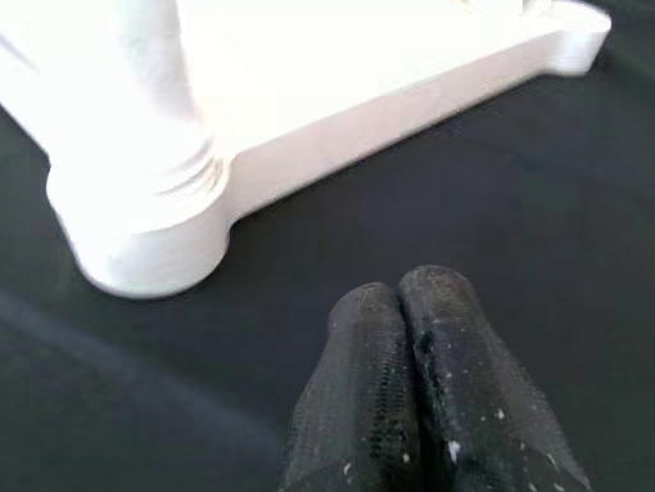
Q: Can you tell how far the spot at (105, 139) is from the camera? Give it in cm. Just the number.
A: 14.5
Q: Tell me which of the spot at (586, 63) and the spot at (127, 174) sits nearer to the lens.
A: spot at (127, 174)
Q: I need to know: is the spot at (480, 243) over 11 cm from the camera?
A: Yes
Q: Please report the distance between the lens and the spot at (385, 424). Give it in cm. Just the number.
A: 6.0
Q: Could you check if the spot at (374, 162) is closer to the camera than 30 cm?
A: Yes
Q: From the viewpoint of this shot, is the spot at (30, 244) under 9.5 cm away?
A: No
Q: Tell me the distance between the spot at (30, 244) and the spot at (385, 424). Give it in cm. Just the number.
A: 17.2
